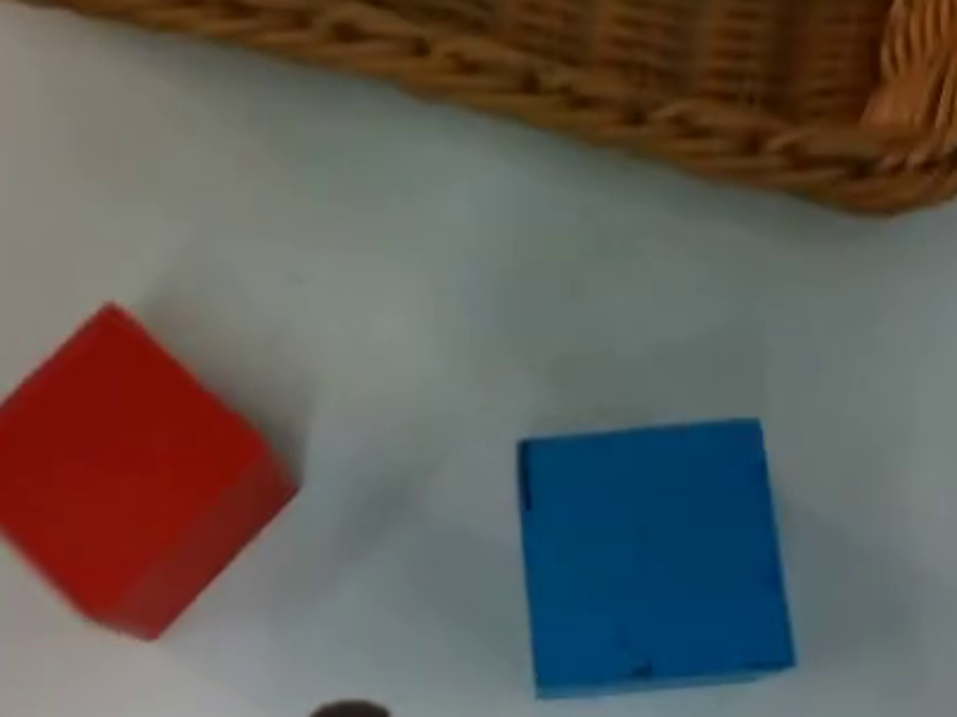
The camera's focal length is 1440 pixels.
3.4 inches: is the blue block at pixel <654, 564> wider than that?
nope
How wide does the red cube at pixel <112, 467> measure? I need it in inches. Roughly is fine.
2 inches
which one closer to camera, the blue block at pixel <654, 564> or the brown woven wicker basket at pixel <811, 1>?
the blue block
If you measured straight from the red cube at pixel <112, 467> to the brown woven wicker basket at pixel <811, 1> with a ruler, what would you get? I need it in inches. Roughly is fine.
8 inches
Along the viewing direction, how far away is the red cube at pixel <112, 467>? I need it in inches. Roughly is fine.
11 inches
